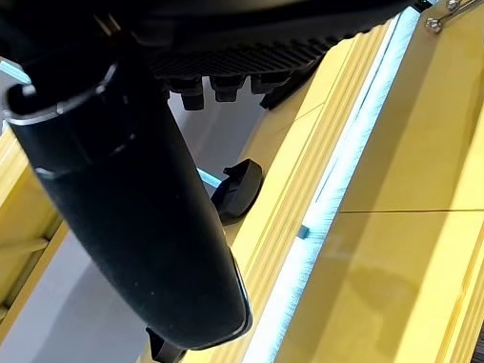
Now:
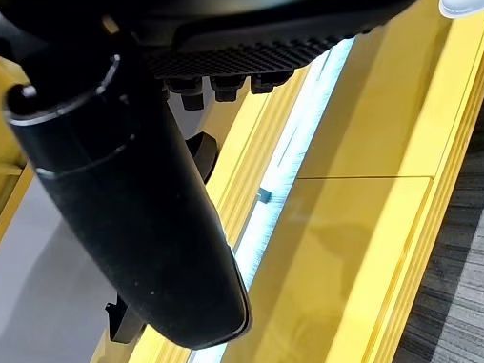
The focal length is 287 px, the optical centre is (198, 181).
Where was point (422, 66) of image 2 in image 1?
[469, 101]
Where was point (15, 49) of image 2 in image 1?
on the gripper
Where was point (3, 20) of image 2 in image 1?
on the gripper
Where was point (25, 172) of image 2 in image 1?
hidden
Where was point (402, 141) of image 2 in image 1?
[453, 175]
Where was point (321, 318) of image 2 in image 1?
[371, 362]
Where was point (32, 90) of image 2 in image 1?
on the gripper
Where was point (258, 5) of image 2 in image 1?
on the gripper
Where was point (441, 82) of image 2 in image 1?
out of view
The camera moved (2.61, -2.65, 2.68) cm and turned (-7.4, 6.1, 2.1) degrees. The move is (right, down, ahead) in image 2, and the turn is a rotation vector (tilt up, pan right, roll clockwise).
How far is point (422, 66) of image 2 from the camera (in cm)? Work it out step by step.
Same point in image 1: (469, 101)
Lens distortion: small
Without the rotation = (469, 101) rotated by (7.4, -6.1, -2.1) degrees = (423, 59)
Shift in y = 59 − 66 = -7 px, too small to triangulate
Depth ≈ 69.5 cm
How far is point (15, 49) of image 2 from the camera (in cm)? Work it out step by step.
Same point in image 1: it moves with the camera, so can't triangulate
Depth ≈ 4.3 cm
